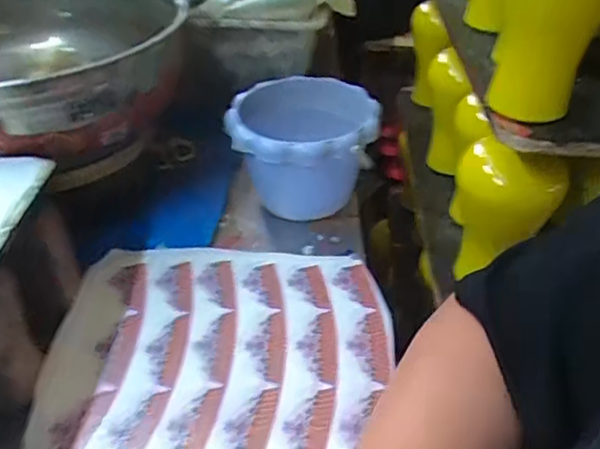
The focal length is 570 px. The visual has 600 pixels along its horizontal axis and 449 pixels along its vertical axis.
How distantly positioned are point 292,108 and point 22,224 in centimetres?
34.5

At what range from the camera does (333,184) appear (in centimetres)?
60.1

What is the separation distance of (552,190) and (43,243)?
0.468 m

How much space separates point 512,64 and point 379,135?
138mm

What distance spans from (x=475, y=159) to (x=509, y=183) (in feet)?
0.155

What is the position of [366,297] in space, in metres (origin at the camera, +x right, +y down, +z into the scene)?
(0.063, 0.069, 0.539)

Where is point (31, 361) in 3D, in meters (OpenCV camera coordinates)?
(-0.207, 0.106, 0.441)

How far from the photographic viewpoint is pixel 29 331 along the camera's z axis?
436 mm

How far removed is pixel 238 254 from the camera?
582mm

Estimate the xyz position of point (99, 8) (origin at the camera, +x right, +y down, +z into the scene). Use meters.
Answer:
(-0.251, -0.271, 0.717)

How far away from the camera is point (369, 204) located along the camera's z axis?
4.223 feet

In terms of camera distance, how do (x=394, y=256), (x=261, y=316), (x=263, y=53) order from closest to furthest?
(x=261, y=316)
(x=263, y=53)
(x=394, y=256)

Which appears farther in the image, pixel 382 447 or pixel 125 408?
pixel 125 408

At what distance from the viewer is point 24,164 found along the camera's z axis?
1.512 feet

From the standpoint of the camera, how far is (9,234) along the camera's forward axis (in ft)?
1.343

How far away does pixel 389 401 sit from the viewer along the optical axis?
338mm

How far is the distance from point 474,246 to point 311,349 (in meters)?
0.241

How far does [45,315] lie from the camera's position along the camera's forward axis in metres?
0.468

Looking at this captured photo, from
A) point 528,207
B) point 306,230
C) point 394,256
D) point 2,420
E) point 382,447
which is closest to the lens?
point 382,447

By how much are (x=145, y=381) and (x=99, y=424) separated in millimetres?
49

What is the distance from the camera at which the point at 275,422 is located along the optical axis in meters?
0.432

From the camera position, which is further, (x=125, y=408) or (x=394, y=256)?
(x=394, y=256)

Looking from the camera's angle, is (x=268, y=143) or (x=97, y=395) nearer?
(x=97, y=395)
